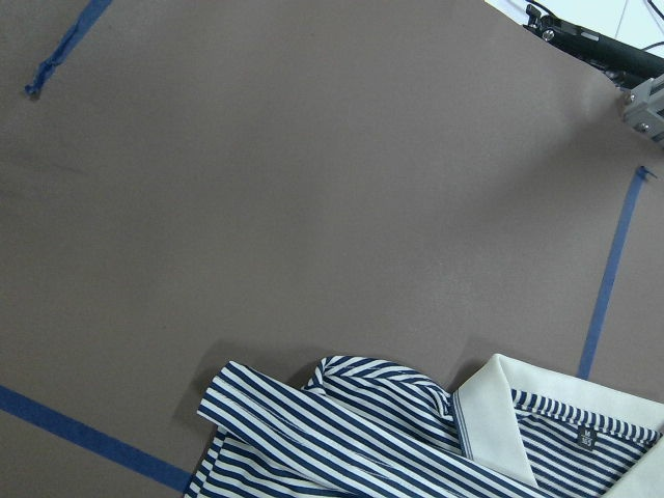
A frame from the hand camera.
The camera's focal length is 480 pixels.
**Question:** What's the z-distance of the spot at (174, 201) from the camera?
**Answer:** 11.2 in.

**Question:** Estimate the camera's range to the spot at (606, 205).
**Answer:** 14.8 in.

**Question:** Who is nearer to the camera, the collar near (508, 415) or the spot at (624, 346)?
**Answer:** The collar near (508, 415).

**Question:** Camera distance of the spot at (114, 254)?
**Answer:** 10.6 in.

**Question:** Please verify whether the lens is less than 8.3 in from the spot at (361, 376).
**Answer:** No.

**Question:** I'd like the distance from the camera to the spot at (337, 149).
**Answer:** 12.7 in.

